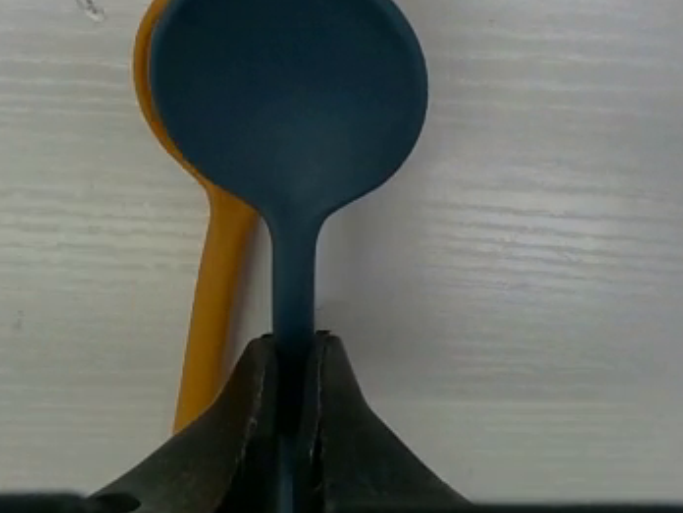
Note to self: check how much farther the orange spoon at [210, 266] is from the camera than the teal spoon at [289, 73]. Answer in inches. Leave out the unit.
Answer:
1.2
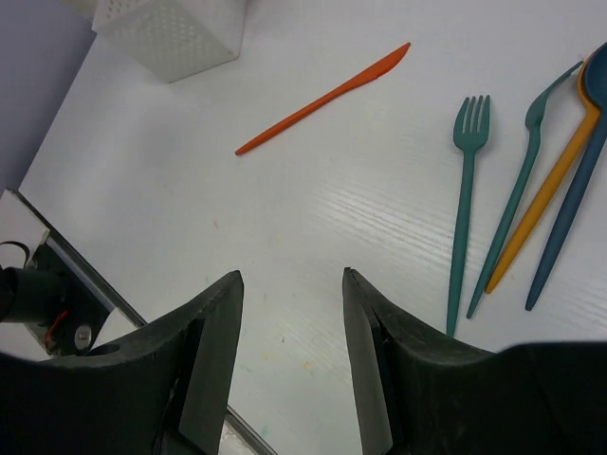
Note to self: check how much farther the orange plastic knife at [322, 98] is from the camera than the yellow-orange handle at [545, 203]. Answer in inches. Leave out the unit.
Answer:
4.3
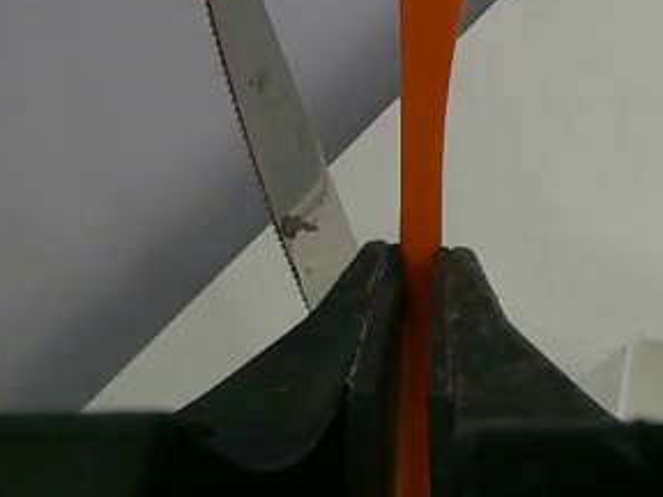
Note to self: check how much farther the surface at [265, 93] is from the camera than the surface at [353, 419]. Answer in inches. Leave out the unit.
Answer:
2.5
